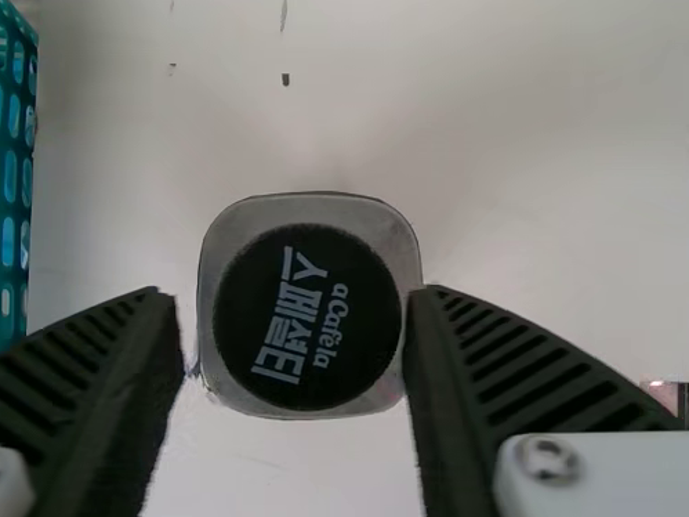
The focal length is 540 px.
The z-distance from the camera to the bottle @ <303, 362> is 105 millimetres.
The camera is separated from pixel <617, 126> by 285 millimetres.
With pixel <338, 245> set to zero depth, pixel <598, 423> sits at -28 millimetres.
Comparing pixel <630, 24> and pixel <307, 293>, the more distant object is pixel <630, 24>.
